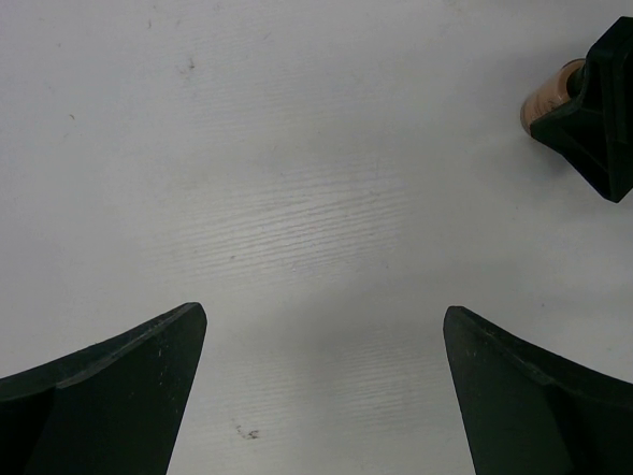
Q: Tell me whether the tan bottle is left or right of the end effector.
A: Right.
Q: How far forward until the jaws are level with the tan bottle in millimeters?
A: ~165 mm.
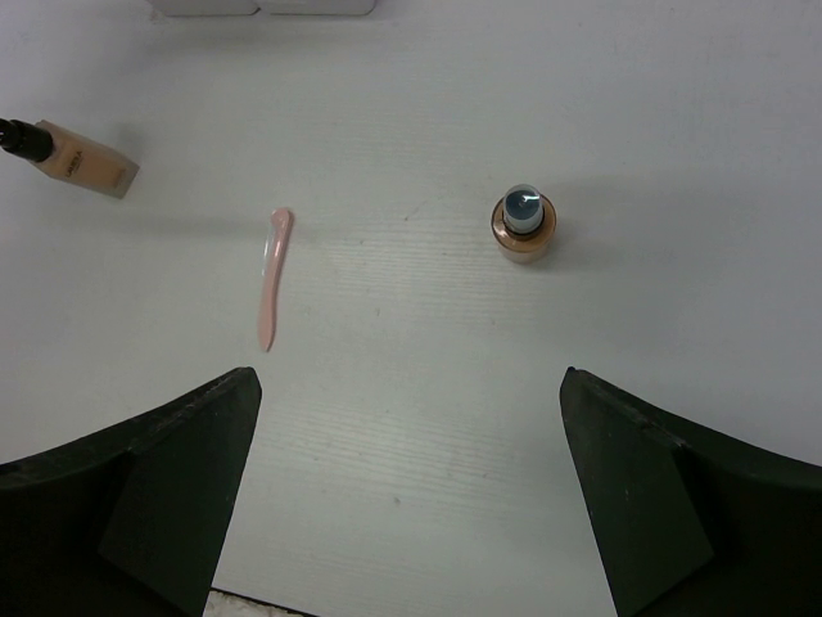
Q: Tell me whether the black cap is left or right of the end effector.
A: Left.
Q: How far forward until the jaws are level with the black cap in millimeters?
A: ~211 mm.
